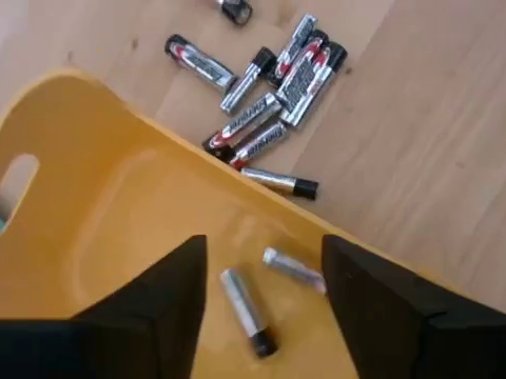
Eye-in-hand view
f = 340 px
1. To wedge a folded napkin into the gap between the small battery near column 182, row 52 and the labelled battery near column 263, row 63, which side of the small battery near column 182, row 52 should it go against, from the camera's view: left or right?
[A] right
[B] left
A
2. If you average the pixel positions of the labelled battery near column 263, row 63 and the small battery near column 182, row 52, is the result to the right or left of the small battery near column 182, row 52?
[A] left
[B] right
B
